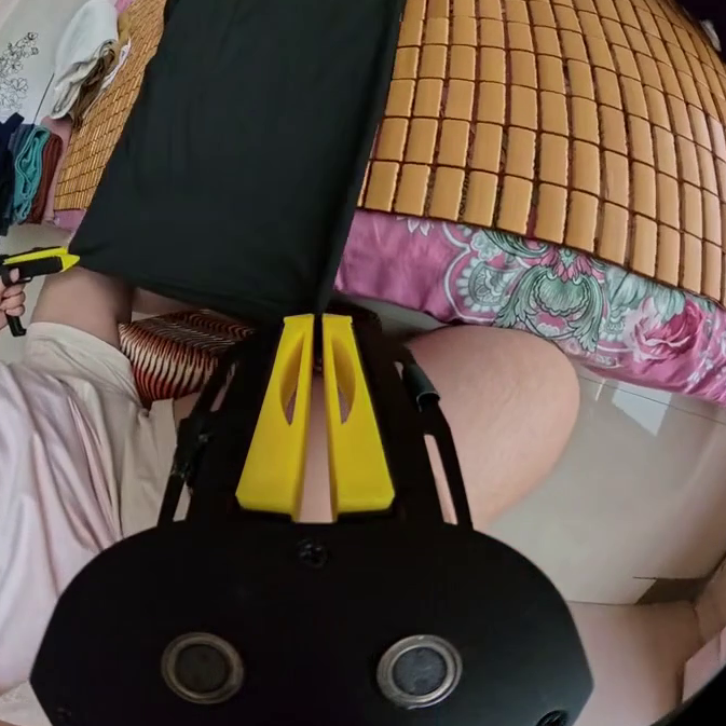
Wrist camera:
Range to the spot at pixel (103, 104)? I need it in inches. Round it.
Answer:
around 20 inches
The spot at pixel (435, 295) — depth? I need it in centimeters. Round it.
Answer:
around 31 centimeters
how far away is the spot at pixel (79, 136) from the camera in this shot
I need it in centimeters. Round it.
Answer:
around 58 centimeters
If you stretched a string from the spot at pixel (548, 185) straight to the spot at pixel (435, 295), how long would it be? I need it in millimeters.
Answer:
around 159 millimeters
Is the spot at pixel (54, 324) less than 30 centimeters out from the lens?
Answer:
no
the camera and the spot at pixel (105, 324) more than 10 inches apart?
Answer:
yes
